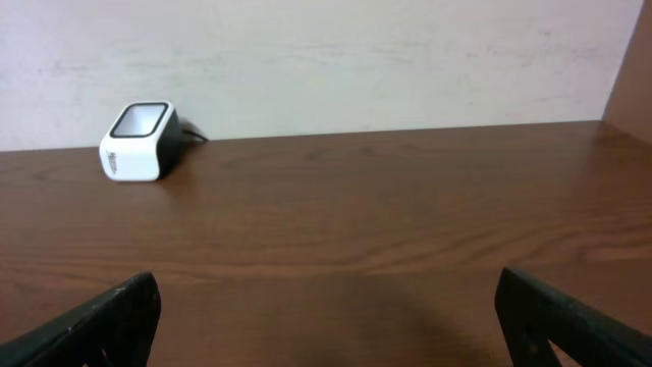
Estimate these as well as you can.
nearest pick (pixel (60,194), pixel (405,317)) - Pixel (405,317)
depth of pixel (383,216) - 40 cm
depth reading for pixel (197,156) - 56 cm
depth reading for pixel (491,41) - 53 cm
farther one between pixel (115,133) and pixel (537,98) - Pixel (537,98)
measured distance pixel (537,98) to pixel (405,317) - 51 cm
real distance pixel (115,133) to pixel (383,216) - 41 cm
